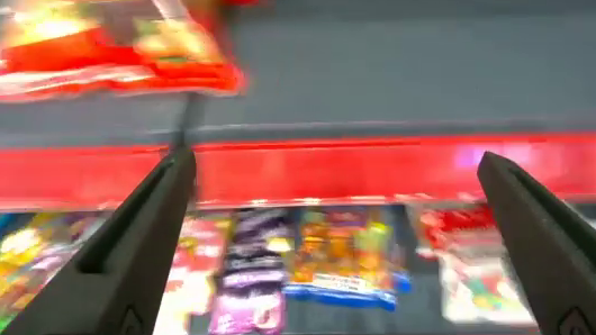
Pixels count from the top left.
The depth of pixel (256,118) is 224 mm.
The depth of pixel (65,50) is 241 mm.
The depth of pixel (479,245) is 555 mm.
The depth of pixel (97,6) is 227 mm.
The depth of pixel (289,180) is 226 mm.
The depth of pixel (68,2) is 232 mm.
